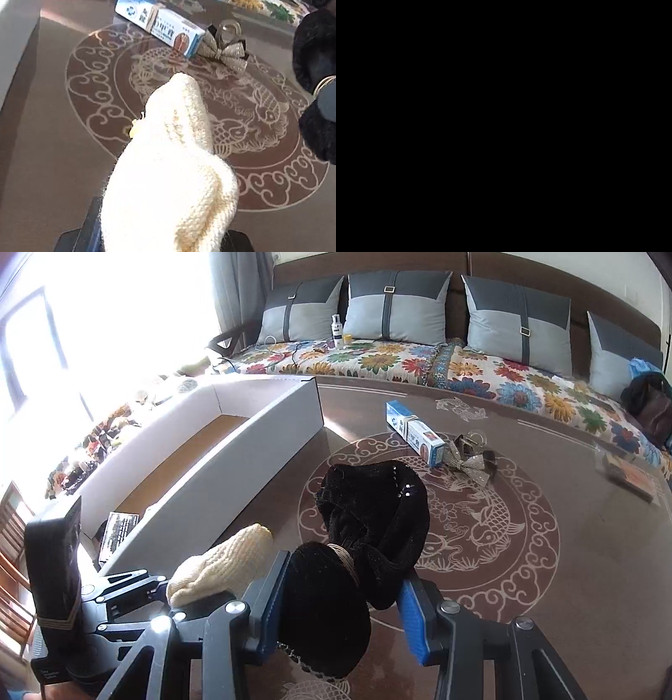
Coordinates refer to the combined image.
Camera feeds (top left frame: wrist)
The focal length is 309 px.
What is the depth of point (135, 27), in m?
0.44
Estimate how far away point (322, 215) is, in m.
0.29
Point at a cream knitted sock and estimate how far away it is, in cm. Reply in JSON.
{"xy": [172, 196], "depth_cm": 9.8}
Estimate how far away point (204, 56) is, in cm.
43.9
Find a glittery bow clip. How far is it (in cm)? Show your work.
Position in the image: (227, 45)
Opposite edges: (205, 32), (248, 52)
Span in the image = √((248 − 205)² + (52 − 32)²) = 47 px
Physical span ≈ 6.8 cm
Distance from the camera = focal length × physical span ÷ span in the image = 309 × 6.8 ÷ 47 = 44.7 cm
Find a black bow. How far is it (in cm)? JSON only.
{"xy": [333, 49], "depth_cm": 14.9}
